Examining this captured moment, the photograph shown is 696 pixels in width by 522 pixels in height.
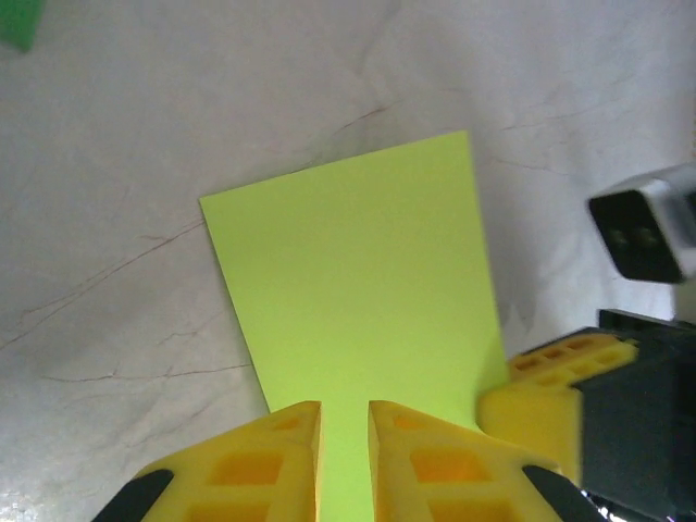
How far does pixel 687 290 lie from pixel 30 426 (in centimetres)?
23.8

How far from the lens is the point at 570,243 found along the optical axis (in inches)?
11.53

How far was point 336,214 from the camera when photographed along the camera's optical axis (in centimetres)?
15.0

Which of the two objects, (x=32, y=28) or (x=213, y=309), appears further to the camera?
(x=213, y=309)

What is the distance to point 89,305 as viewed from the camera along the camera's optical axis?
0.362 ft

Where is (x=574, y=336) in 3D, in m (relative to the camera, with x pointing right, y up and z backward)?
(0.105, -0.033, -0.191)

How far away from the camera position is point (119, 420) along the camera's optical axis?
0.387ft

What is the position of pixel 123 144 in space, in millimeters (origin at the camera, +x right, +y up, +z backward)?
(-57, 31, -111)

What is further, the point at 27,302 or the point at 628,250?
the point at 628,250

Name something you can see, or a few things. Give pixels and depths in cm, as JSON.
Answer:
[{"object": "small green block", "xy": [20, 24], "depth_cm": 9.5}, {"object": "paper", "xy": [359, 283], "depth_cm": 15.6}]

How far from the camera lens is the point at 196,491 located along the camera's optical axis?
0.058m

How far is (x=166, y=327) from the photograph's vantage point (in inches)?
4.88

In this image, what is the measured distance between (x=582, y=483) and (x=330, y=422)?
0.091 meters

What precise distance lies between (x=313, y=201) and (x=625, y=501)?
0.150m

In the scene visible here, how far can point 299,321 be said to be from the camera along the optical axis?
0.149 meters

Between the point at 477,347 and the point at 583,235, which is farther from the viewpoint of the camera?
the point at 583,235

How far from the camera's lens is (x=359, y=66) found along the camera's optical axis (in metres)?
0.158

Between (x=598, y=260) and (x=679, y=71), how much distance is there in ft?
0.769
